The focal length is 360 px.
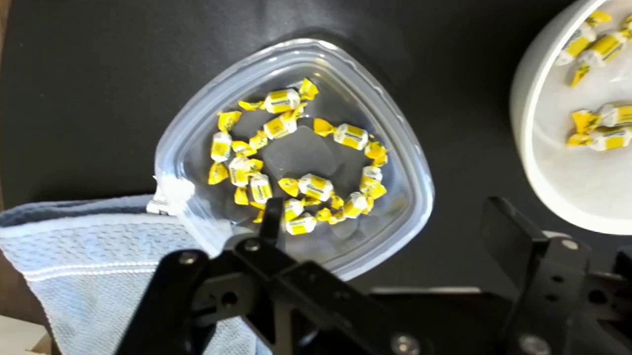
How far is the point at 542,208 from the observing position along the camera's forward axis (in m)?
0.313

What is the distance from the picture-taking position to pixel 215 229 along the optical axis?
309mm

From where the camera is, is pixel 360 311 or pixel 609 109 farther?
pixel 609 109

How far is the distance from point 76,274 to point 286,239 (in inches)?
8.02

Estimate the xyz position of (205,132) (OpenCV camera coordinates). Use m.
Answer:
(-0.092, -0.037, 0.296)

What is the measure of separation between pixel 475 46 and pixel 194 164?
239 millimetres

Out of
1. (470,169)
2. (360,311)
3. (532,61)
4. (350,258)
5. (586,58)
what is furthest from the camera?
(350,258)

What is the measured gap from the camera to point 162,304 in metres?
0.089

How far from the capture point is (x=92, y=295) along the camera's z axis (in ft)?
1.166

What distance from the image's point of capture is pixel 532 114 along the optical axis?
0.203 metres

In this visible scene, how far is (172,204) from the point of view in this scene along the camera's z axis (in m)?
0.305

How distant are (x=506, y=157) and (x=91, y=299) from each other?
40.6cm

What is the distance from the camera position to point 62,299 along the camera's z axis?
0.354 meters

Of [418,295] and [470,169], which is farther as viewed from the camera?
[470,169]

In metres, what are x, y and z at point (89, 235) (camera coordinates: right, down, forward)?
(-0.201, 0.050, 0.319)

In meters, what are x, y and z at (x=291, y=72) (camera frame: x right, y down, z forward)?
(-0.020, -0.080, 0.273)

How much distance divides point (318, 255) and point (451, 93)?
178 mm

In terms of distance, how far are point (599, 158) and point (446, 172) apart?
0.357ft

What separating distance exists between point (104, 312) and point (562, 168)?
0.432 m

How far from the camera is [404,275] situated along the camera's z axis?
0.351 meters

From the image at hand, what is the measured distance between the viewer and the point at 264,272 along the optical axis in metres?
0.102

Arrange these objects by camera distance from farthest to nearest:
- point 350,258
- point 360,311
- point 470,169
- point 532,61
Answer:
1. point 350,258
2. point 470,169
3. point 532,61
4. point 360,311
